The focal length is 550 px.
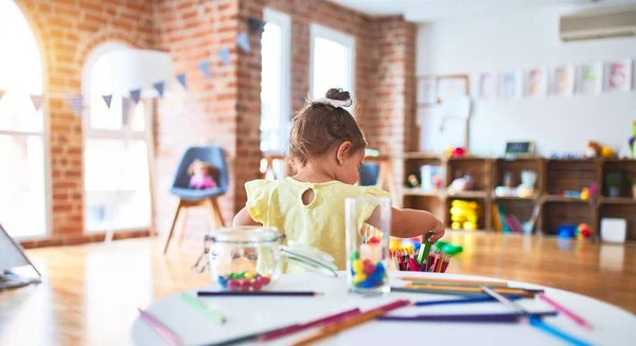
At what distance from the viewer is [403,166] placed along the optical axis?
5.97 m

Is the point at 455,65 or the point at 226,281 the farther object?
the point at 455,65

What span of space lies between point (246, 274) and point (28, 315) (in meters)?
1.79

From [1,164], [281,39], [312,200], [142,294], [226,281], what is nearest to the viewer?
[226,281]

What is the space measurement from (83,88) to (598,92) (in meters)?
4.59

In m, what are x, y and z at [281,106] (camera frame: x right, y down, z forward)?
(-0.34, -0.63, 5.12)

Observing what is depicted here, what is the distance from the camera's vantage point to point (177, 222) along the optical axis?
4586 mm

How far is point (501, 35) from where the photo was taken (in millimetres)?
5629

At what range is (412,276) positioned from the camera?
3.04 ft

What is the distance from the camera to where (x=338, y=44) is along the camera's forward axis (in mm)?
5793

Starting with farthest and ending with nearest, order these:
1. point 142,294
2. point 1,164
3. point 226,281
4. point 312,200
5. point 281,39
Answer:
point 281,39, point 1,164, point 142,294, point 312,200, point 226,281

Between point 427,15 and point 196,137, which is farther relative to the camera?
point 427,15

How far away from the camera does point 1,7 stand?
12.7 feet

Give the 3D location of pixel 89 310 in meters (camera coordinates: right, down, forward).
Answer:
(-0.97, 0.58, 2.32)

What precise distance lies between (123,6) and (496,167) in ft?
12.7

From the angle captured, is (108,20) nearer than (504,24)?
Yes

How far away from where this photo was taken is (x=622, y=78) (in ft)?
16.7

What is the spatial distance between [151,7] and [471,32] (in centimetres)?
324

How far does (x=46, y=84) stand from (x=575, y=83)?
15.3ft

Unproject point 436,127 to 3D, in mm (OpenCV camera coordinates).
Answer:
(1287, -496, 5961)

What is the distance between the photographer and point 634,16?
491cm

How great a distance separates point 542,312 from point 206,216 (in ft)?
12.9

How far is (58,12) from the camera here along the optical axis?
414 cm
